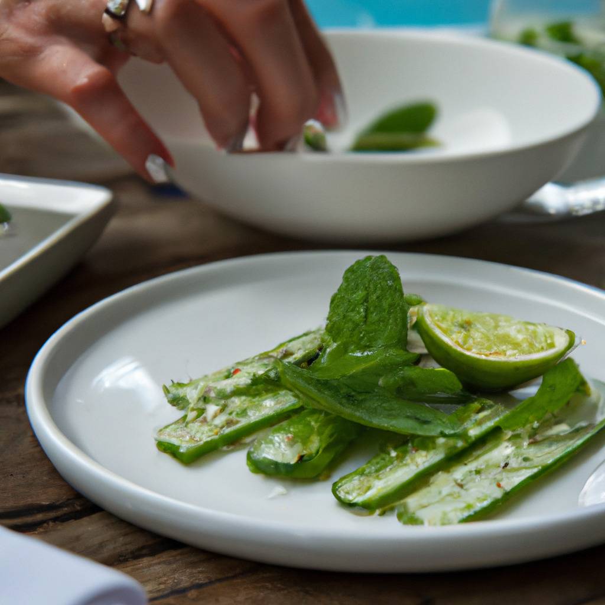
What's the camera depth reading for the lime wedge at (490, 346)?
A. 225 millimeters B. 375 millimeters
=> B
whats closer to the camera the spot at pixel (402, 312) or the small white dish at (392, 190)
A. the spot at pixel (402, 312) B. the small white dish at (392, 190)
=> A
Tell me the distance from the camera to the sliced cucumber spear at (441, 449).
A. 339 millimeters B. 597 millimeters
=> A
